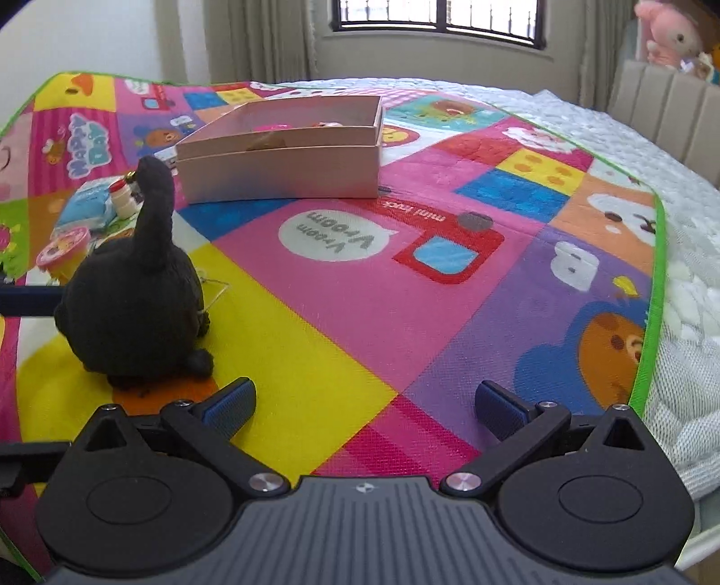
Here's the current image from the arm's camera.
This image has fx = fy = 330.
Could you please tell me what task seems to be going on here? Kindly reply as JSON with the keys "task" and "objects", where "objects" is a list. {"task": "picking up or sorting small items near an open box", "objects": ["dark plush toy", "open pale pink box", "small items in a pile"]}
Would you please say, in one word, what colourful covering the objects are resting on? Mat
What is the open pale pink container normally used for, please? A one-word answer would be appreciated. Storage
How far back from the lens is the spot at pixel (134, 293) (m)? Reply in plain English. 0.123 meters.
